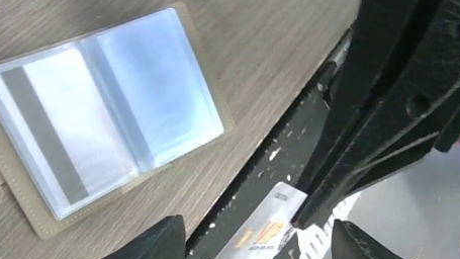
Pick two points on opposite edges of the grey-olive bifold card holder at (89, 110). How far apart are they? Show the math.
Actual span ≈ 10.1 cm
Edge pixels: (59, 44), (121, 194)
Apparent span = sqrt((121 - 59)^2 + (194 - 44)^2) = 162 px
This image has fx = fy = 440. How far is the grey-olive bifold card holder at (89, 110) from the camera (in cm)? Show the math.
Depth = focal length * actual span / apparent span = 440 * 10.1 / 162 = 27.4 cm
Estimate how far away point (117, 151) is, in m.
0.287
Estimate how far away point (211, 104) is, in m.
0.321
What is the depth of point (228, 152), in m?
0.363
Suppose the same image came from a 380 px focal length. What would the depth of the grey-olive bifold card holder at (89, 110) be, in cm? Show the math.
Depth = focal length * actual span / apparent span = 380 * 10.1 / 162 = 23.7 cm
